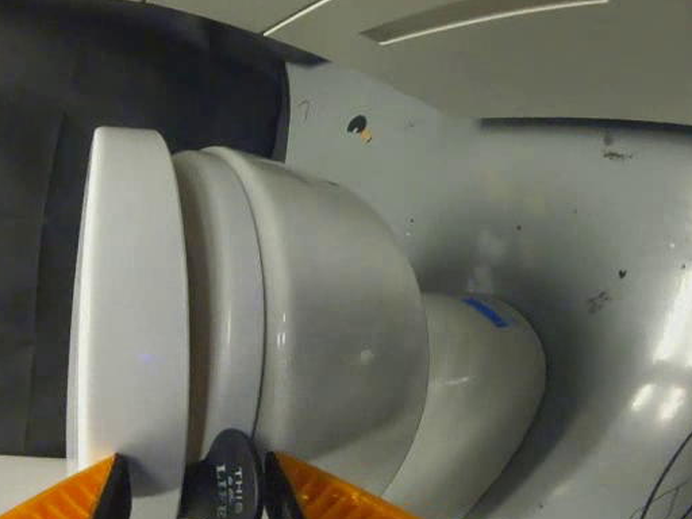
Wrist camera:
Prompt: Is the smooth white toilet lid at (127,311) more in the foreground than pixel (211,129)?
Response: Yep.

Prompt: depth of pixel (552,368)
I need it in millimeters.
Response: Pixel (552,368) sits about 393 mm away.

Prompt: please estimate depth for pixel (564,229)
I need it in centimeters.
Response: Around 41.7 cm.

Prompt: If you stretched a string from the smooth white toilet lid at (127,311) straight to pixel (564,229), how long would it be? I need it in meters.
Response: Close to 0.422 m.

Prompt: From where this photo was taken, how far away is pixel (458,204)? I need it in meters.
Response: I'd estimate 0.528 m.

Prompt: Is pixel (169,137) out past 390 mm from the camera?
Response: Yep.

